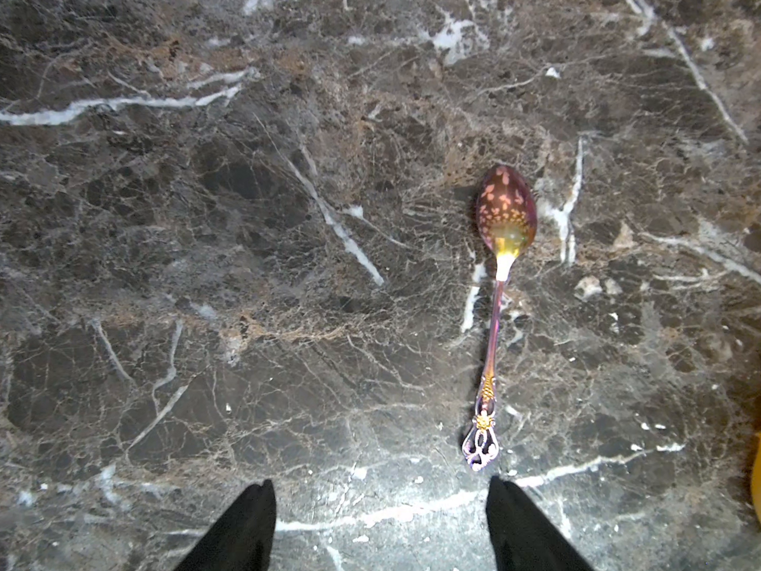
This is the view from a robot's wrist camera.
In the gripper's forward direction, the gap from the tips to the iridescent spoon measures 13.1 centimetres.
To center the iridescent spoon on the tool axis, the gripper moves 7.2 centimetres to the right and 4.6 centimetres up.
